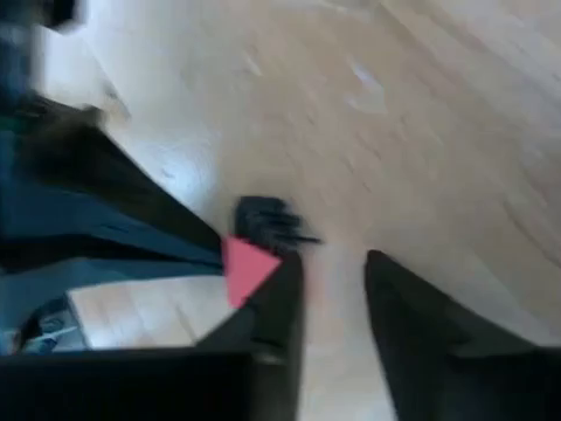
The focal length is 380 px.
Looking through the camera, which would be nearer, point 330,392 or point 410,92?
point 410,92

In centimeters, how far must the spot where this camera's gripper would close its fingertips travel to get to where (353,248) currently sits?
1.0

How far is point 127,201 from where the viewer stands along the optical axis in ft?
0.43

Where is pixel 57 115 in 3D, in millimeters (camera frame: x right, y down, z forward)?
(-69, -30, 122)

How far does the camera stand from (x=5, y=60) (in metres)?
0.10

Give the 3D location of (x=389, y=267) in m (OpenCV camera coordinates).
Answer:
(0.027, 0.014, 0.091)

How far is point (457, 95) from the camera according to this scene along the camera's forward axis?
8.8 centimetres

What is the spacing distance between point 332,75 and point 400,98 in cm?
2.4

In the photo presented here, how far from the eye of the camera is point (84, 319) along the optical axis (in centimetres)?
29.4

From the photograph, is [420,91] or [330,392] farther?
[330,392]

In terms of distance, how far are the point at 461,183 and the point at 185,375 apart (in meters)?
0.08

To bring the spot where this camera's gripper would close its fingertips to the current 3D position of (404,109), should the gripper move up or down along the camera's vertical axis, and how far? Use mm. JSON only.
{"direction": "up", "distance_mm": 45}

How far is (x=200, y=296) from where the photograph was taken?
180mm

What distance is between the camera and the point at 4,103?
10.7 cm

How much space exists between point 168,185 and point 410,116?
0.409 ft

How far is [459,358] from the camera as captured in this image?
0.179ft

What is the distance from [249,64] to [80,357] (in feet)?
0.40

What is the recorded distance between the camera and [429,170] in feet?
0.31

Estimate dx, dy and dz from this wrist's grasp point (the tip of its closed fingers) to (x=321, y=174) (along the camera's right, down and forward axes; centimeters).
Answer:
(-0.4, -3.0, 1.1)

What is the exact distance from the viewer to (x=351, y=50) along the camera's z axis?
10.7 cm

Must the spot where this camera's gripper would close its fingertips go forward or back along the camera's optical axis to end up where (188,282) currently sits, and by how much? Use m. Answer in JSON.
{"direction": "forward", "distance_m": 0.077}

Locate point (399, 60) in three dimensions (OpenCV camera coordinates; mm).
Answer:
(31, -39, 97)

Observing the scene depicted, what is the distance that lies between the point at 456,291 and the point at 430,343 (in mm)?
35

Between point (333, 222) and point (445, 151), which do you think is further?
point (333, 222)

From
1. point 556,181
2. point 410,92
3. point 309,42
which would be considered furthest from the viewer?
point 309,42

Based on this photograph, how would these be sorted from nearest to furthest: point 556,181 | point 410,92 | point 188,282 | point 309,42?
1. point 556,181
2. point 410,92
3. point 309,42
4. point 188,282

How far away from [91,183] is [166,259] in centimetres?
3.9
